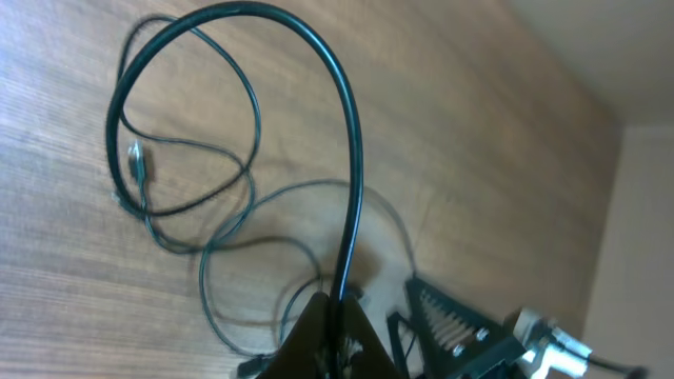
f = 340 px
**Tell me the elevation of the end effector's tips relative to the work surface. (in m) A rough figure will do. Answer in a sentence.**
I'd estimate 0.23 m.

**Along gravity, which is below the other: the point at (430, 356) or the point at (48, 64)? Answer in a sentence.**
The point at (48, 64) is lower.

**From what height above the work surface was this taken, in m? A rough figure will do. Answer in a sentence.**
It's 0.31 m up.

